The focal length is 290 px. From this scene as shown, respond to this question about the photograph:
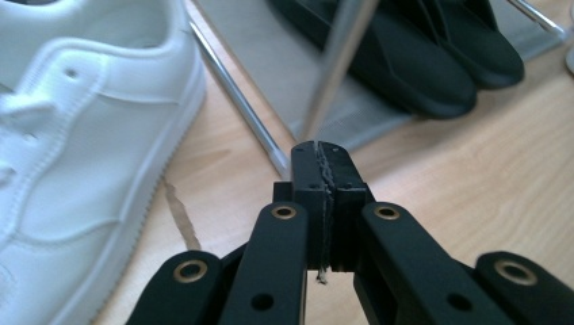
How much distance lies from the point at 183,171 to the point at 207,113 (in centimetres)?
5.6

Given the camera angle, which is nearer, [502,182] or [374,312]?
[374,312]

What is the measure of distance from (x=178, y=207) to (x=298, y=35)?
0.213m

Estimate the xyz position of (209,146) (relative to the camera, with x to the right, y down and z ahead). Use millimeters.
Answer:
(-61, -12, 230)

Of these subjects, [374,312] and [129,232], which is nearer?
[374,312]

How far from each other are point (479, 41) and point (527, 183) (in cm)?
15.5

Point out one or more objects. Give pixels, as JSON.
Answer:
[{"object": "white shoe", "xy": [83, 150]}]

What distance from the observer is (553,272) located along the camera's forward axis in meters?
0.235

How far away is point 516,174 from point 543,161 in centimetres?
4.4

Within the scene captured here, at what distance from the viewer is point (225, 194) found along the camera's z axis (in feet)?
0.702

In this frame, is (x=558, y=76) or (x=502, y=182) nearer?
(x=502, y=182)

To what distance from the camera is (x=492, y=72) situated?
28.8 cm

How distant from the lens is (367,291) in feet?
0.246

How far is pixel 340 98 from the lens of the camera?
0.274 metres

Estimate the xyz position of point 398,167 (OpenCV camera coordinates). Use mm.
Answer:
(97, 4, 256)

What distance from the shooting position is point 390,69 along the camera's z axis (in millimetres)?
257

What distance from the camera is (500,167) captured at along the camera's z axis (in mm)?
279

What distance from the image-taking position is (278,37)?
11.87 inches
